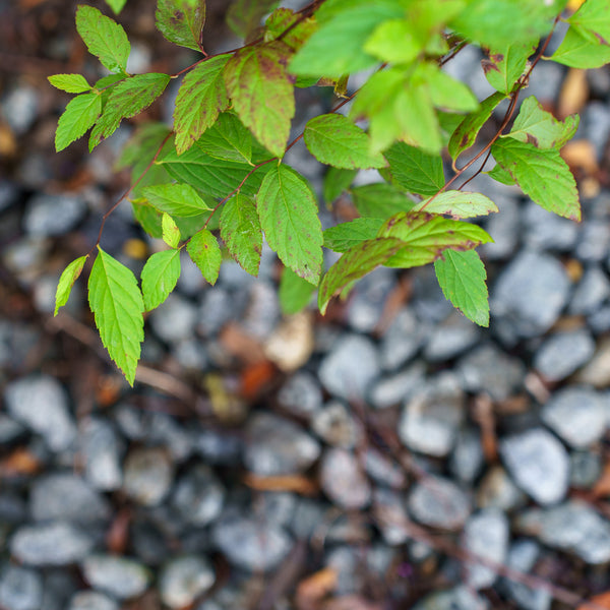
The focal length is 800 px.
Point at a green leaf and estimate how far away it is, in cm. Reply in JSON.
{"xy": [117, 311], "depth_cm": 22.1}
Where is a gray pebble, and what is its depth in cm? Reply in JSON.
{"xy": [531, 293], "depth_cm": 41.1}
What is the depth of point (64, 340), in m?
0.443
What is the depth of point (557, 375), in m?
0.407
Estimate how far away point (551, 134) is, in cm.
21.4
